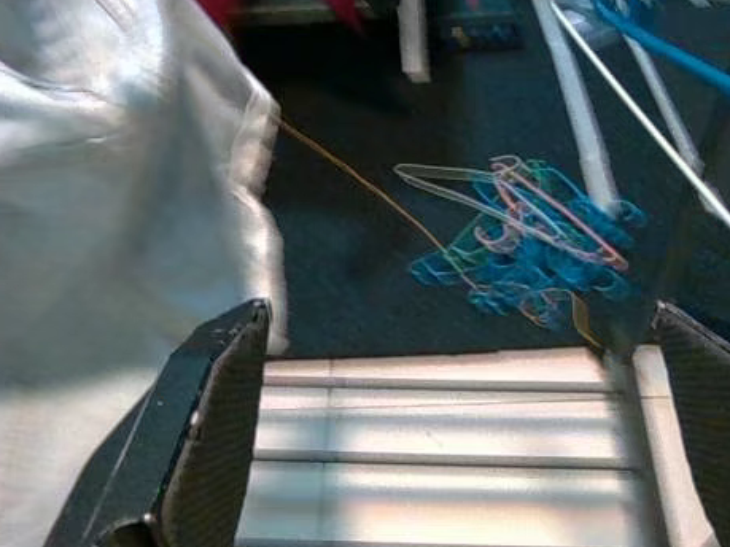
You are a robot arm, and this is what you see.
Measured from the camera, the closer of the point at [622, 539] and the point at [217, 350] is the point at [217, 350].
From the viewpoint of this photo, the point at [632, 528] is 0.855 m away.
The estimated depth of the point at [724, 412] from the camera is 0.086 m.
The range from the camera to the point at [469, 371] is 0.998 m.
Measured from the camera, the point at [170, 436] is 0.079 m away.
